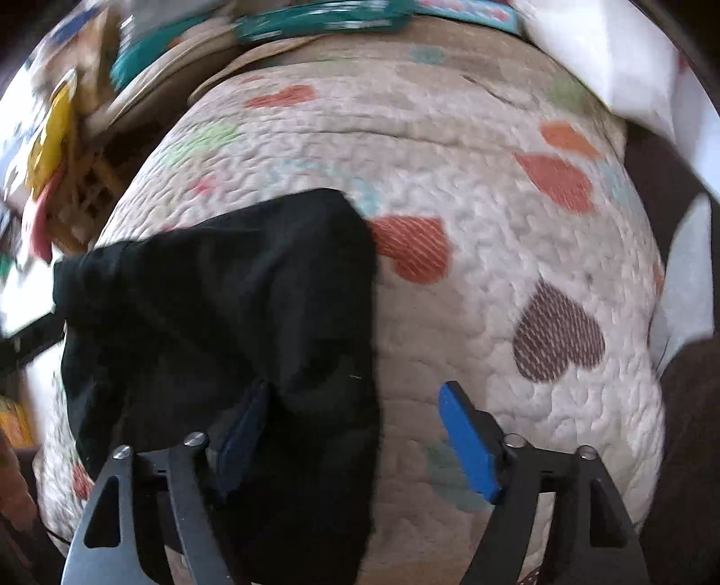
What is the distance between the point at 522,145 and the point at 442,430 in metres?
0.272

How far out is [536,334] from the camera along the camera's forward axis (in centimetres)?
14.7

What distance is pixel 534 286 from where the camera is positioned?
6.24 inches

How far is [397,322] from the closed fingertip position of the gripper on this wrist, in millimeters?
47

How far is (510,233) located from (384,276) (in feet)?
0.337

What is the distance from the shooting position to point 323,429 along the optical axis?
0.350ft

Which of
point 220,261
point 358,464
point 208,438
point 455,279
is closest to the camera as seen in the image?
point 208,438

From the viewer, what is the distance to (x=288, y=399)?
11.0cm

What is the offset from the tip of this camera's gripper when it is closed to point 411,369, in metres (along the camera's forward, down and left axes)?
(0.018, -0.004, -0.029)

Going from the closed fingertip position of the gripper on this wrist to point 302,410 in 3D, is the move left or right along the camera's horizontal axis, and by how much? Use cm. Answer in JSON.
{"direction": "left", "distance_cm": 2.3}

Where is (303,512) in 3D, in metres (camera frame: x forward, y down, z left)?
(0.094, 0.088, 0.023)

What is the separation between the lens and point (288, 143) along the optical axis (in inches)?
8.65

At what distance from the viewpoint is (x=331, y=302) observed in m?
0.122

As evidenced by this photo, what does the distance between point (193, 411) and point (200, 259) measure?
0.257 feet

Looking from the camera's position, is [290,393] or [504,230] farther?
[504,230]

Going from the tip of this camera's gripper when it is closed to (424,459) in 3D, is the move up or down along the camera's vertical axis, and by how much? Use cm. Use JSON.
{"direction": "down", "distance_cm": 4.2}

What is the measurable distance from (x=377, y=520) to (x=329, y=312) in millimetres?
113

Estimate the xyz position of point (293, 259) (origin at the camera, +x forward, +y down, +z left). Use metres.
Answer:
(0.127, -0.024, 0.030)

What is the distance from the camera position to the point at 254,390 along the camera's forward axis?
9.9 cm

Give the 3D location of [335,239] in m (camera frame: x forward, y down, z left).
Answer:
(0.132, -0.034, 0.010)

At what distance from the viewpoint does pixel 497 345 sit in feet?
0.485

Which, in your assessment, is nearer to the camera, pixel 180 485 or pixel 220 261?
pixel 180 485

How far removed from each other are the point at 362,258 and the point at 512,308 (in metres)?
0.100

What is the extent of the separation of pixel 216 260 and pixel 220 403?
0.073 meters

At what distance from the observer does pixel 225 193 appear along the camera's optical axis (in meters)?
0.199

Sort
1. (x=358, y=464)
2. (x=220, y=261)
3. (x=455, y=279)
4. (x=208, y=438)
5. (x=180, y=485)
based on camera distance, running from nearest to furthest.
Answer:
(x=180, y=485) < (x=208, y=438) < (x=358, y=464) < (x=220, y=261) < (x=455, y=279)

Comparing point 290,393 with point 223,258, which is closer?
point 290,393
